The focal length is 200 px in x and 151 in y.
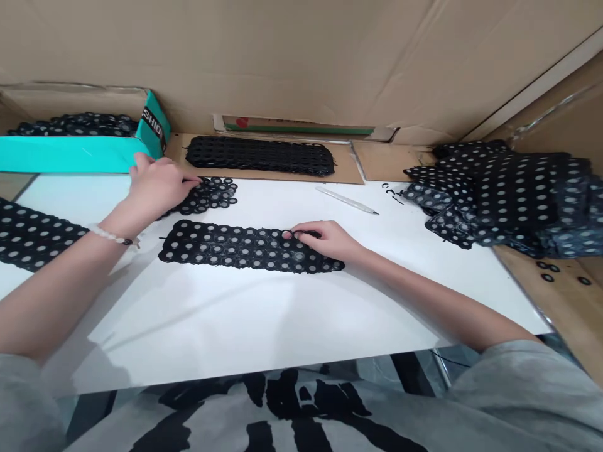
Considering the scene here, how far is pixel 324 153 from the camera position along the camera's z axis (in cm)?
46.6

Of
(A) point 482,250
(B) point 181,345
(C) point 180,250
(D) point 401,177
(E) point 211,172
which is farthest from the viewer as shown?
(D) point 401,177

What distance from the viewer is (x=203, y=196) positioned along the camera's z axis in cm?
35.7

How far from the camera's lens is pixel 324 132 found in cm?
54.8

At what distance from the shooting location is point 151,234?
0.310m

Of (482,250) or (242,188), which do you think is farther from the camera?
(482,250)

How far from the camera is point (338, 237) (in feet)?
1.013

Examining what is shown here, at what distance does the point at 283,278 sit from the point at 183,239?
0.600 feet

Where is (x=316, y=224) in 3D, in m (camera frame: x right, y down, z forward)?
(0.022, -0.004, 0.324)

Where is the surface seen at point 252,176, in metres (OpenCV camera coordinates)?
(-0.106, -0.142, 0.421)

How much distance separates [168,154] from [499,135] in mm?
806

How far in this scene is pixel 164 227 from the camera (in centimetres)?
32.0

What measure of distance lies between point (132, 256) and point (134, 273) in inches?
1.34

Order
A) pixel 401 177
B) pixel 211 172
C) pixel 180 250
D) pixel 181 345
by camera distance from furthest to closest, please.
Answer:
pixel 401 177 > pixel 211 172 > pixel 180 250 > pixel 181 345

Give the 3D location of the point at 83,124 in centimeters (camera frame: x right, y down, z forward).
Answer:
(-39.8, -24.7, 32.5)

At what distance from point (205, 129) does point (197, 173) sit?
0.165 m

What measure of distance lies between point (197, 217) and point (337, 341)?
0.331 meters

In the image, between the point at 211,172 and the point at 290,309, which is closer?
the point at 290,309

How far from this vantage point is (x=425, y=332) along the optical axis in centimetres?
31.9

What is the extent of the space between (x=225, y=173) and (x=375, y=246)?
354 millimetres

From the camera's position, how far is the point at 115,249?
0.704ft

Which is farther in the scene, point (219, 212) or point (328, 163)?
point (328, 163)

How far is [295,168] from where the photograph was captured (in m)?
0.429
